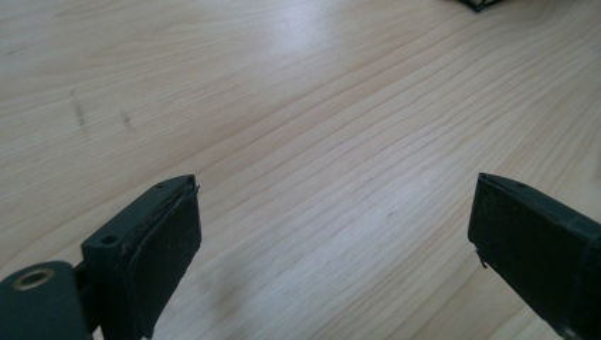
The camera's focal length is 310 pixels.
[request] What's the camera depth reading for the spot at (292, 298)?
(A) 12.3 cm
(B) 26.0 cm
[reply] (A) 12.3 cm
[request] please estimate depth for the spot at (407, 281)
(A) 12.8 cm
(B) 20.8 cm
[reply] (A) 12.8 cm
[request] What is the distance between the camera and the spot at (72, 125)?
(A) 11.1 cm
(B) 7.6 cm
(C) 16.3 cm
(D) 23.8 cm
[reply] (C) 16.3 cm
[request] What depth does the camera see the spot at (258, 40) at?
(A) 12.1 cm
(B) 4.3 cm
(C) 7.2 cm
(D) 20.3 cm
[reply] (D) 20.3 cm
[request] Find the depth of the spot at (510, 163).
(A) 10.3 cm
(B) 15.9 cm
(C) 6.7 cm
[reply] (B) 15.9 cm
